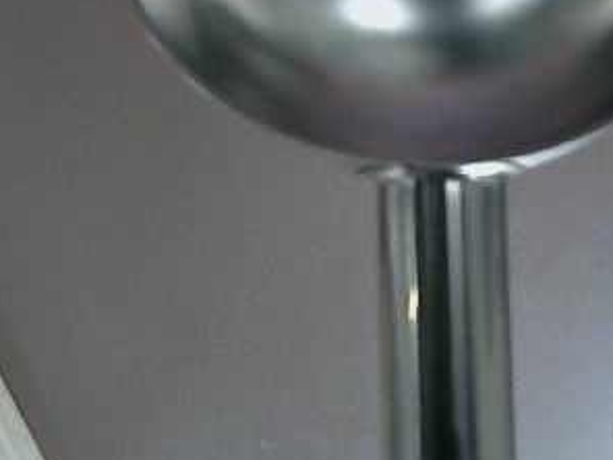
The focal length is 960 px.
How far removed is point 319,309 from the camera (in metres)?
0.36

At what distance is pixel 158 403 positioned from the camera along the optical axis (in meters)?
0.40

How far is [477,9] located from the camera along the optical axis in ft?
0.35

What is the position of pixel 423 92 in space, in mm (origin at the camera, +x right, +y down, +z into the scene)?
(14, -16, 110)

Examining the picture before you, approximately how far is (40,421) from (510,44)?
337mm

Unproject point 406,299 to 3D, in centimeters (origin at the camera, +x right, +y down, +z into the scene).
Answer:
(1.1, 0.8, 10.8)

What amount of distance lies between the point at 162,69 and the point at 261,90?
0.19 m

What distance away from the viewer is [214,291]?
14.14 inches

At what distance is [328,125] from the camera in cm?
11.6

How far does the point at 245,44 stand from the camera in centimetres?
11.7

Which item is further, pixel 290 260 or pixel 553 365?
pixel 553 365

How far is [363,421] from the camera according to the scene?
1.306ft

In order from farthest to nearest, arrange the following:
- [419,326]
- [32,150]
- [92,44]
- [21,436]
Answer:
[21,436]
[32,150]
[92,44]
[419,326]

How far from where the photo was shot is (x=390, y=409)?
0.11m

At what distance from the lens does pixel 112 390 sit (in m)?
0.39

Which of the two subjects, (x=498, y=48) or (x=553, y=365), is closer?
(x=498, y=48)

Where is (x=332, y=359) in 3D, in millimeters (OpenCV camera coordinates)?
(10, 50, 378)

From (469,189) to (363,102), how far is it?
0.02 metres

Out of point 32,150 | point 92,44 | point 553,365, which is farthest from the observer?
point 553,365

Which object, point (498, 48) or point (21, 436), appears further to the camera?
point (21, 436)

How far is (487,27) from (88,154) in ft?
0.78

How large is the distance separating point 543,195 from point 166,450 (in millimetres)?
193

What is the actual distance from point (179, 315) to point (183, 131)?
0.08m
